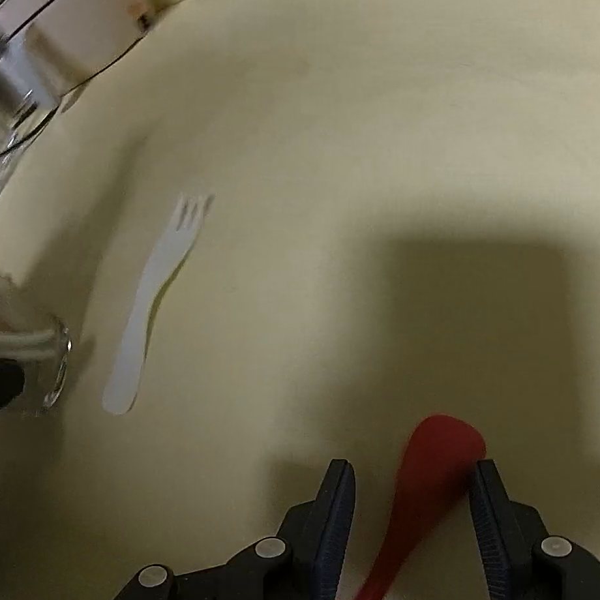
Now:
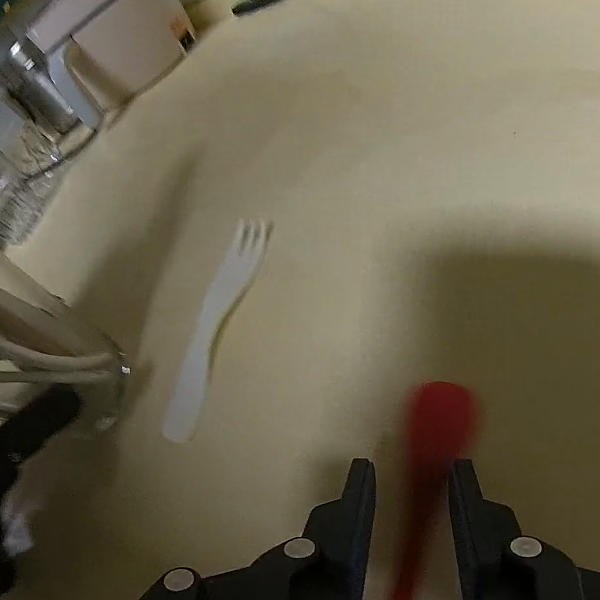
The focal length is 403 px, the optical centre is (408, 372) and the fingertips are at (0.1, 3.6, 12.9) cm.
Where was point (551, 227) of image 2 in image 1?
[512, 210]
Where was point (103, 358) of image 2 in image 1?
[48, 335]
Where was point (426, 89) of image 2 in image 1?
[382, 69]
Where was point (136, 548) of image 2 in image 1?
[85, 527]
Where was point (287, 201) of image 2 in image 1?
[231, 176]
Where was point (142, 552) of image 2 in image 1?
[91, 532]
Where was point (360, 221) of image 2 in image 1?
[304, 196]
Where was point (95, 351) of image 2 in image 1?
[41, 328]
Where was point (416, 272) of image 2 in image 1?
[366, 250]
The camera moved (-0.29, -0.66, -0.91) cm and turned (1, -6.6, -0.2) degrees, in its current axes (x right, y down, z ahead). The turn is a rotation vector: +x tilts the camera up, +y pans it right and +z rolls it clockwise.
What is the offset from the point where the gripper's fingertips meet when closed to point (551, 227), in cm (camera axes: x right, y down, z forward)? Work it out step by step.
Match in image 1: (512, 210)
Lens distortion: too large to triangulate
Depth ≈ 16.0 cm
Right of the camera ≈ 6.2 cm
Down from the camera ≈ -6.4 cm
Offset = (right, down, depth) − fingertips = (6.2, -6.4, 16.0) − (0.1, 3.6, 12.9) = (6.1, -10.0, 3.1) cm
If I closed now, would that point be between the fingertips? no
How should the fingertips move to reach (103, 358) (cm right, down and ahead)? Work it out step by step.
Match in image 1: (48, 335)
Lens distortion: too large to triangulate
Depth ≈ 16.0 cm
Right of the camera ≈ -15.4 cm
Down from the camera ≈ -0.7 cm
Offset = (right, down, depth) − fingertips = (-15.4, -0.7, 16.0) − (0.1, 3.6, 12.9) = (-15.5, -4.3, 3.1) cm
If I closed now, would that point be between the fingertips? no
